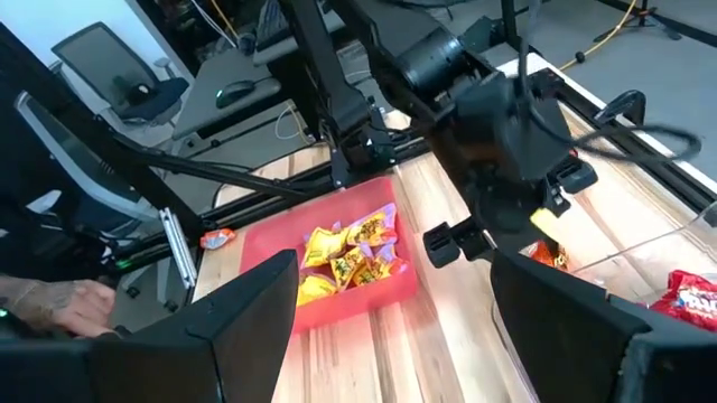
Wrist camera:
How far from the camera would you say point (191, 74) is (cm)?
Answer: 323 centimetres
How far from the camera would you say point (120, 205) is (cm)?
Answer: 158 centimetres
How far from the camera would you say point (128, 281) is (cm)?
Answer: 217 centimetres
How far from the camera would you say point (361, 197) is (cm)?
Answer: 58 centimetres
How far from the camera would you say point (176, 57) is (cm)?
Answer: 313 centimetres
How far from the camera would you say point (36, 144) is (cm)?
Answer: 137 centimetres
